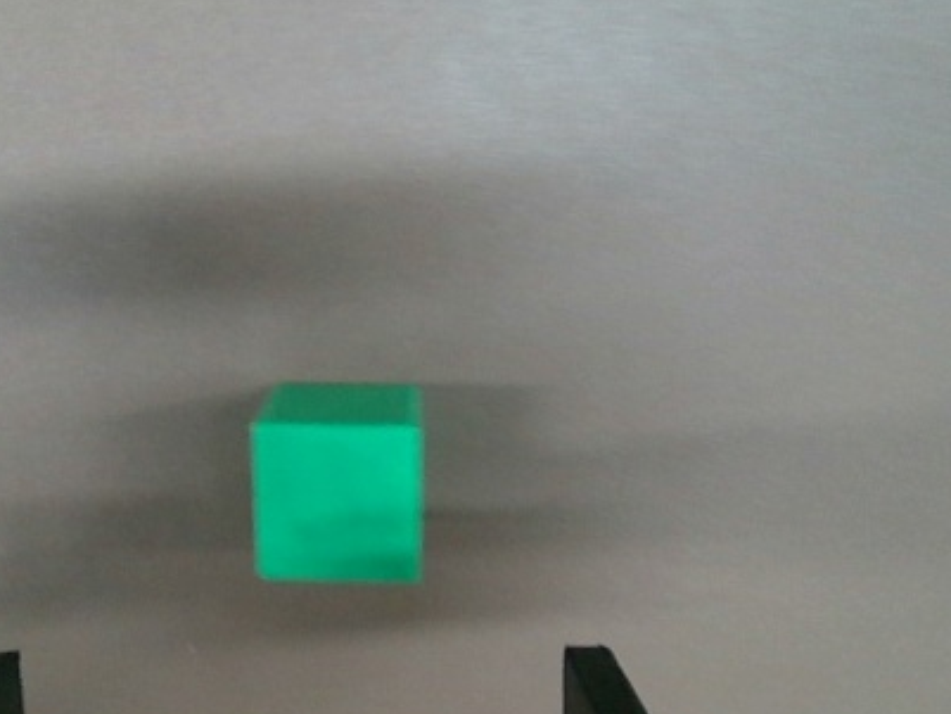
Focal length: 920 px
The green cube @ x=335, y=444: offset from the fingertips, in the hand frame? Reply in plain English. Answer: 0.007 m to the right, 0.032 m up and 0.034 m forward in the hand's frame.
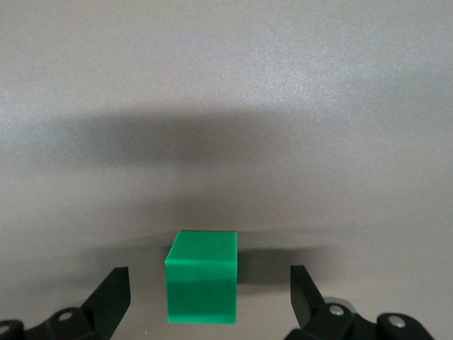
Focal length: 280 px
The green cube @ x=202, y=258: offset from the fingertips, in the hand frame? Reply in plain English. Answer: 0.002 m to the left, 0.020 m up and 0.027 m back in the hand's frame.
